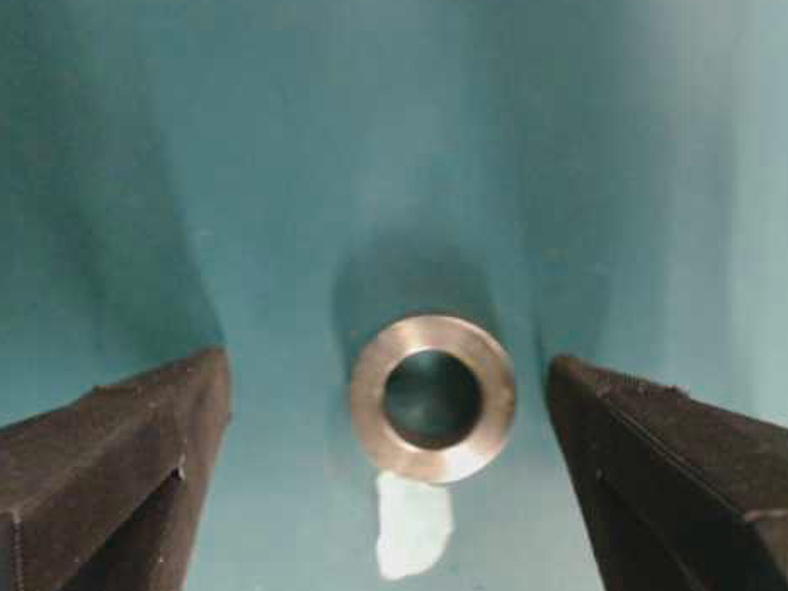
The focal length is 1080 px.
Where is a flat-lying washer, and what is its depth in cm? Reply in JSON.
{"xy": [429, 397], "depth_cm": 16.8}
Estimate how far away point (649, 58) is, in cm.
16.4
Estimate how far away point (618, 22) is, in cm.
16.3
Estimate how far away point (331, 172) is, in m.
0.17
